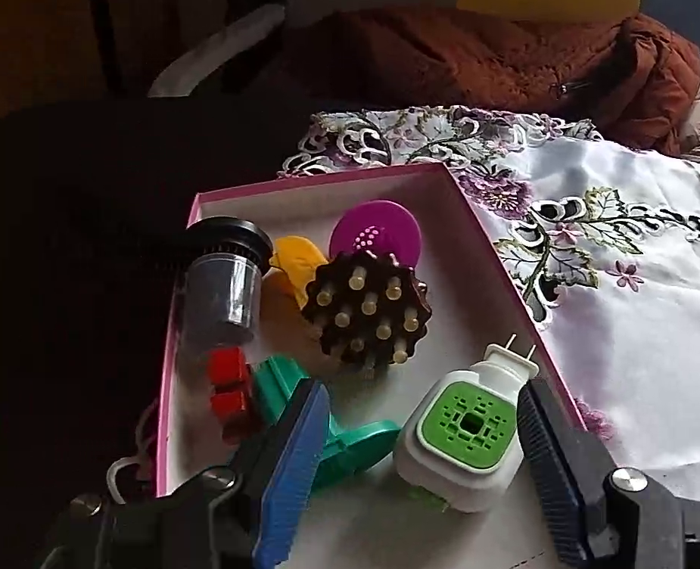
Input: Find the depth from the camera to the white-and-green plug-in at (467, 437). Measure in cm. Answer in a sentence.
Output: Along the camera's viewing axis, the white-and-green plug-in at (467, 437) is 17.8 cm out.
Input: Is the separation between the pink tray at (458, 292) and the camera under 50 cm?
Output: yes
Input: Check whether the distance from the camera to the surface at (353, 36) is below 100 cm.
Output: yes
